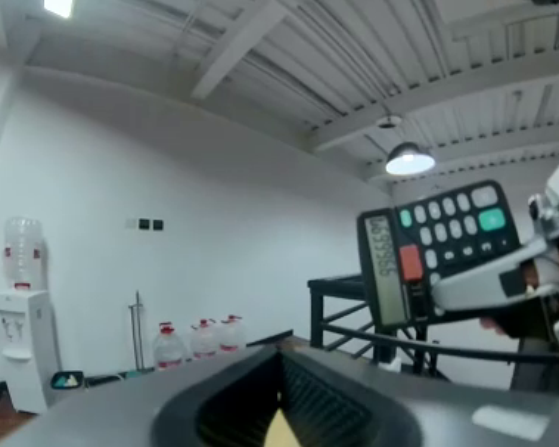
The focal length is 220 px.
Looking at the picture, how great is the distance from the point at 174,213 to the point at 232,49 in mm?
1396

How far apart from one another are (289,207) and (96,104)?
225.5 centimetres

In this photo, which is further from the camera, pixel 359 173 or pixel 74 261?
pixel 359 173

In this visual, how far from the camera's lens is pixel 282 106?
8.496 feet

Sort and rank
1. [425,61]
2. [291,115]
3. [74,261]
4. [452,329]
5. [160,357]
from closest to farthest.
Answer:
[74,261]
[160,357]
[425,61]
[291,115]
[452,329]

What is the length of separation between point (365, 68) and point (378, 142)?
5.628ft

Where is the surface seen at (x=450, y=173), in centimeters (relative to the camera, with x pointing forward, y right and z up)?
(445.3, 396.0, 122.1)

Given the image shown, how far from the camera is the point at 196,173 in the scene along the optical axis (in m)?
1.98

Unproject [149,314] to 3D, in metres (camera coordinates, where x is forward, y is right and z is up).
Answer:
(1.550, -1.058, -0.737)

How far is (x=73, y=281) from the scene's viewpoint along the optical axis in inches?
47.31

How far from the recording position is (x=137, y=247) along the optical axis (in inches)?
62.02

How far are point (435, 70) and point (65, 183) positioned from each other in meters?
3.40

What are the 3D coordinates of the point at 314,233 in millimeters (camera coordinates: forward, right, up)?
(3057, 492, -140)

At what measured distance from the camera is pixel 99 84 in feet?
4.52

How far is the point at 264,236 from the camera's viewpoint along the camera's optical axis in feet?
8.04

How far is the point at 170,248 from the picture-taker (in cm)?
175.4

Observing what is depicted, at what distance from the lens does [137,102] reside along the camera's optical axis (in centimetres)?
160.6

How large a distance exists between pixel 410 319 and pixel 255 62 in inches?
91.76

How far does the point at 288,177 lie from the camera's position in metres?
2.80

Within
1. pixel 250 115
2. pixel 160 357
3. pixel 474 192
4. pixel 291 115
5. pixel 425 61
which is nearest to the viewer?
pixel 474 192

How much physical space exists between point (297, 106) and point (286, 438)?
295.3 cm

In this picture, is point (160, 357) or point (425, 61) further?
point (425, 61)

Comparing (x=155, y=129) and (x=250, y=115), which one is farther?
(x=250, y=115)
